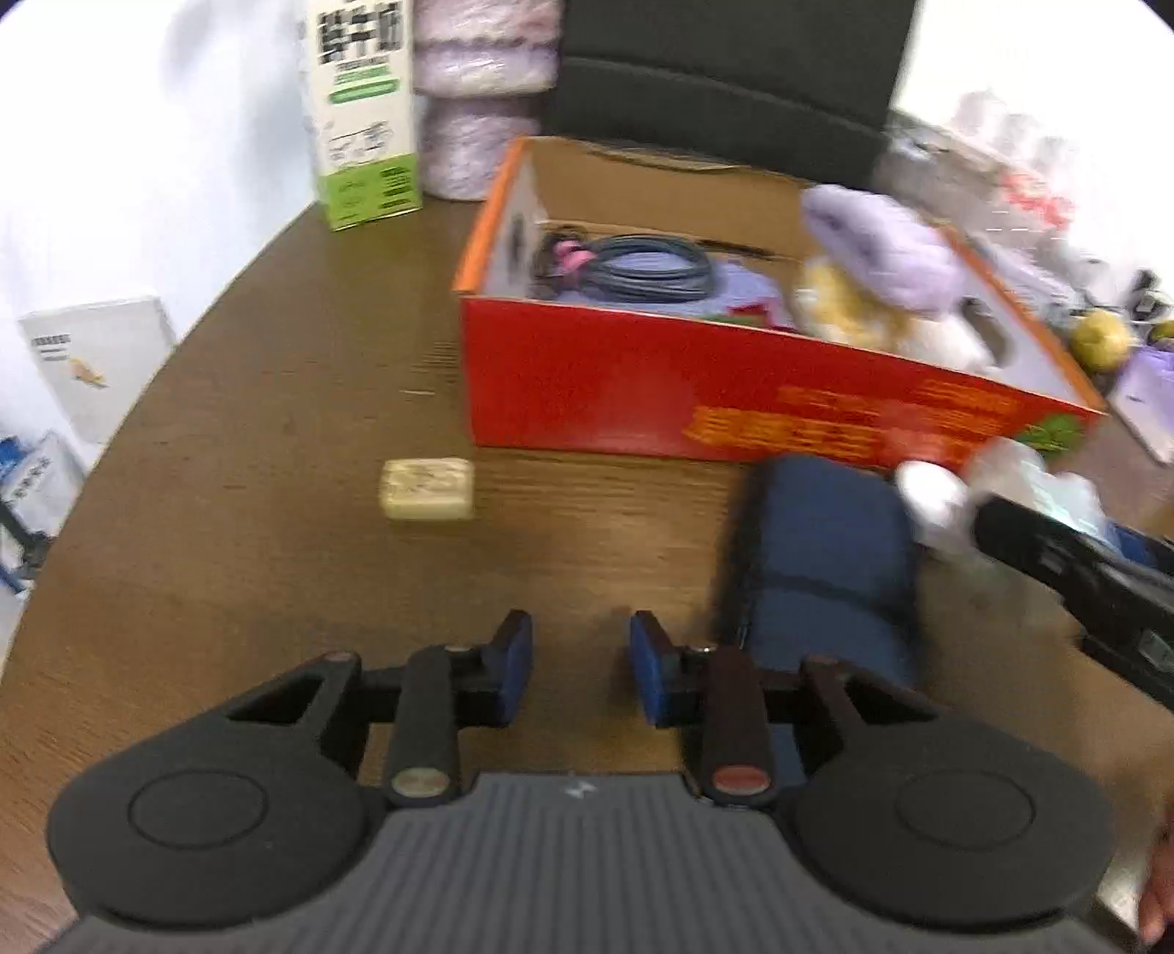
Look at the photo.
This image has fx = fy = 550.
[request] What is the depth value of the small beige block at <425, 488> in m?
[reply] Along the camera's viewing axis, the small beige block at <425, 488> is 0.192 meters out.
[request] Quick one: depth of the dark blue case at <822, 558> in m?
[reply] By my estimate, the dark blue case at <822, 558> is 0.177 meters from the camera.
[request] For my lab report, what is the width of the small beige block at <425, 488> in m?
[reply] The breadth of the small beige block at <425, 488> is about 0.023 meters.
